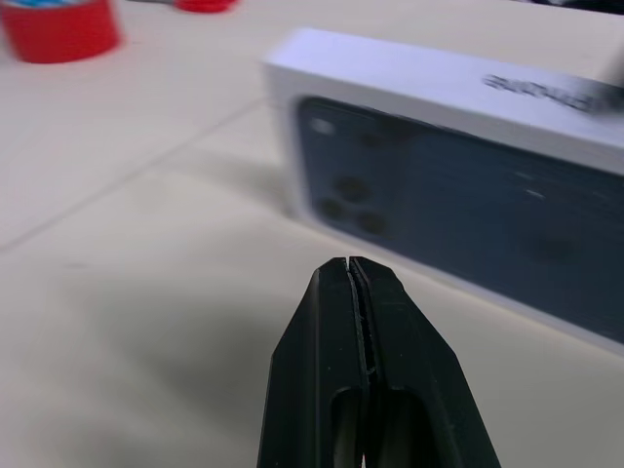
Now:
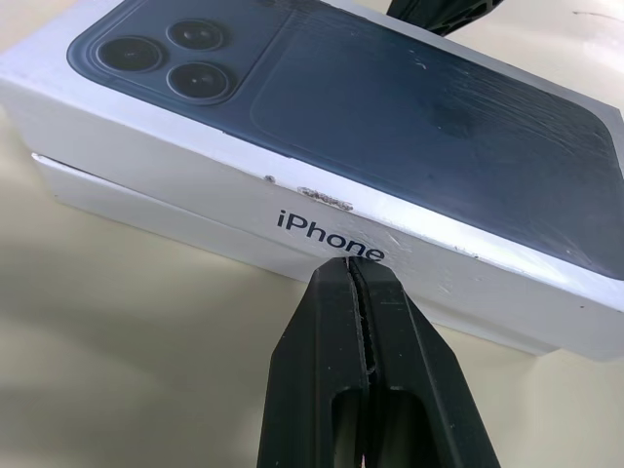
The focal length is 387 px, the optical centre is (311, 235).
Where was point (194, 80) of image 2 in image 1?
moved
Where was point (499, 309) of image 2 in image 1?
out of view
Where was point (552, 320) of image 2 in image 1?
out of view
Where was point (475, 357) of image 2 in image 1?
out of view
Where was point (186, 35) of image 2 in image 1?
moved
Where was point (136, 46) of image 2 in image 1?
moved
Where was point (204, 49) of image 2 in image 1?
moved
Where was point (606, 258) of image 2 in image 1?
out of view
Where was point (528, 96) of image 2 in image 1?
out of view
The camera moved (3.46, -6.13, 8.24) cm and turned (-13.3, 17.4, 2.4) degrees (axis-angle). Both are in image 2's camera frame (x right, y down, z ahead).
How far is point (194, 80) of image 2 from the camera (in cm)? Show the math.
Match in image 1: it moved, so can't triangulate
Depth ≈ 9.4 cm
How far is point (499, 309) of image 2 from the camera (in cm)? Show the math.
Match in image 1: out of view, so can't triangulate
Depth ≈ 10.1 cm
